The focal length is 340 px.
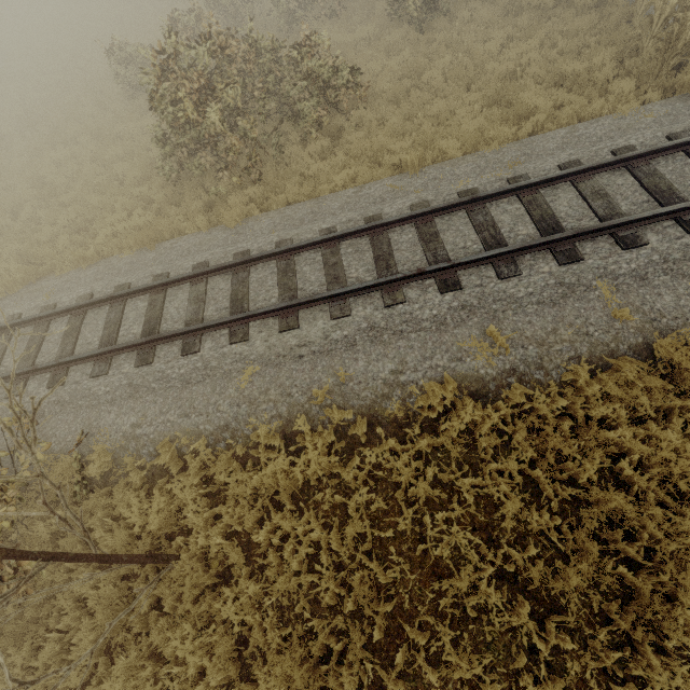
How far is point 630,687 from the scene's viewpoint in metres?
3.89

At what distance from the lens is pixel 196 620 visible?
4949mm

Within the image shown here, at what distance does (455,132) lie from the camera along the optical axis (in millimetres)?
8891

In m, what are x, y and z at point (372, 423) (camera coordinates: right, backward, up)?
(0.47, -5.93, -1.34)

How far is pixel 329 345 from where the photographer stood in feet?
21.0

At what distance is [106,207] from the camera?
11008mm

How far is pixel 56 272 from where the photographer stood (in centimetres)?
961

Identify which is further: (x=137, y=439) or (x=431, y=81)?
(x=431, y=81)

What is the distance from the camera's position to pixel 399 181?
8320 mm

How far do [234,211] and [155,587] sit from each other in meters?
7.94

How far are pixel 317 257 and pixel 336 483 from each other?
4.55m

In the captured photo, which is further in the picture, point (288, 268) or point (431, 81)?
point (431, 81)

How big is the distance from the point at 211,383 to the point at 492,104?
408 inches

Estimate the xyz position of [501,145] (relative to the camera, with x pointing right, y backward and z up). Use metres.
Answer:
(3.71, -8.16, 4.73)

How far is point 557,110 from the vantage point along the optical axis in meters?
8.41

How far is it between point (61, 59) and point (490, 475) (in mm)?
30072

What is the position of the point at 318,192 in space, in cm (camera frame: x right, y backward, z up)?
(-70, -917, 406)

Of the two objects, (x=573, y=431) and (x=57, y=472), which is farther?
(x=57, y=472)

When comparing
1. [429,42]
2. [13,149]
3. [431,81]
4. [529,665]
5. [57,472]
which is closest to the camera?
[529,665]

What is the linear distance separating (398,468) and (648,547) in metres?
3.32

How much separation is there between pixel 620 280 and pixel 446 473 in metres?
4.33

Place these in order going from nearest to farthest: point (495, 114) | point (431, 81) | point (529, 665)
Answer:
point (529, 665) < point (495, 114) < point (431, 81)

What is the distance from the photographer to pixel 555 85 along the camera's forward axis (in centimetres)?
945
